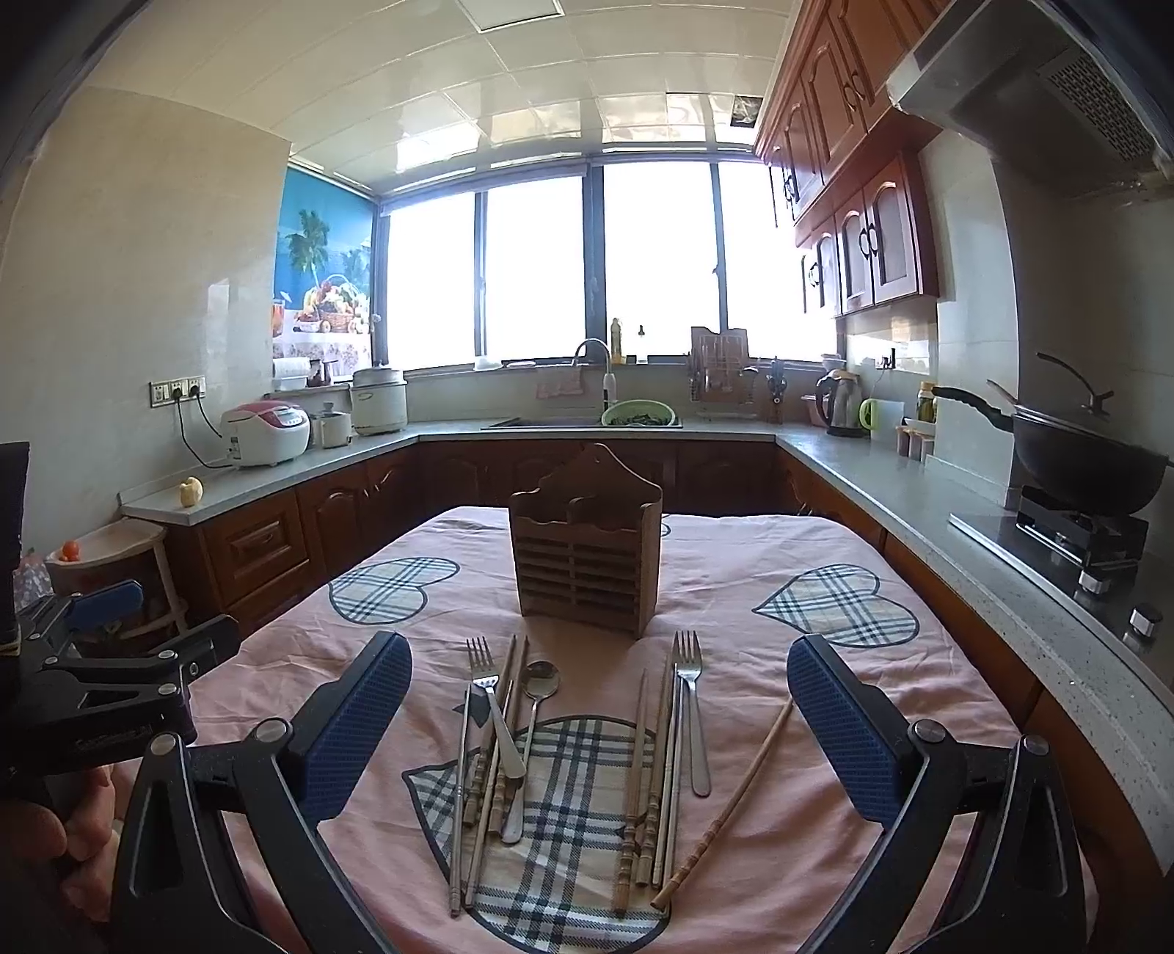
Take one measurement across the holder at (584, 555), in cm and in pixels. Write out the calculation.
True size ≈ 19.4 cm
Edge pixels: (580, 622), (587, 445)
Apparent size = √((587 − 580)² + (622 − 445)²) = 177 px
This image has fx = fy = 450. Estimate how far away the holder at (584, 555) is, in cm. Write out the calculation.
Depth = focal length × true size ÷ apparent size = 450 × 19.4 ÷ 177 = 49.3 cm
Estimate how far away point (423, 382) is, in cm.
237.4
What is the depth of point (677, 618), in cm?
48.4
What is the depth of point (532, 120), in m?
1.57
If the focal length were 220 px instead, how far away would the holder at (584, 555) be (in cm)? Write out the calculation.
Depth = focal length × true size ÷ apparent size = 220 × 19.4 ÷ 177 = 24.1 cm
